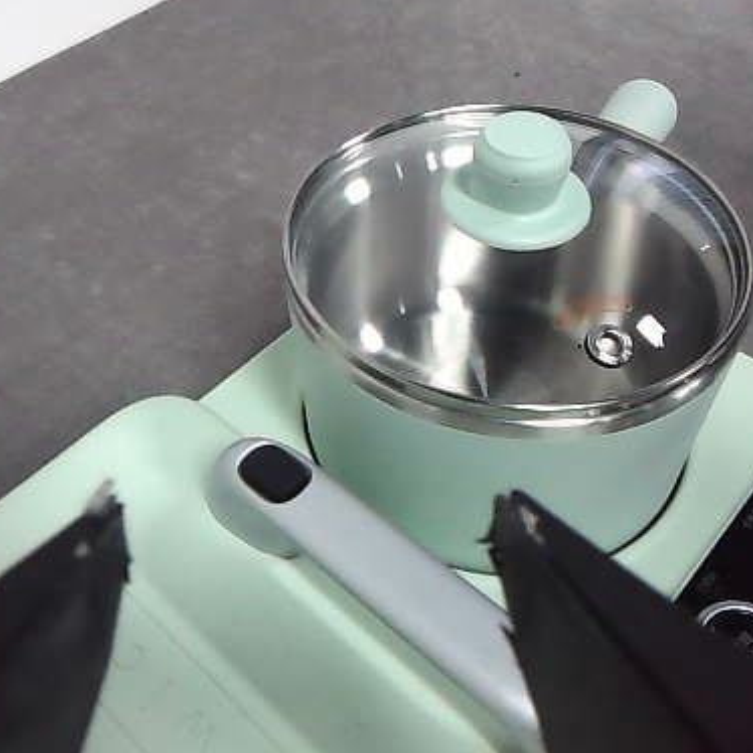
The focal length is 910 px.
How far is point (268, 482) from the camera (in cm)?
27.7
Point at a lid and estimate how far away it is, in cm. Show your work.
Pixel: (482, 224)
Endpoints: (286, 267), (749, 267)
Span in pixels = 749 - 286 = 463 px
True span ≈ 15.3 cm
Depth = focal length × true span / span in pixels = 910 × 15.3 / 463 = 30.1 cm
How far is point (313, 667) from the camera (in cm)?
27.6
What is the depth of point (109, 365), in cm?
48.2
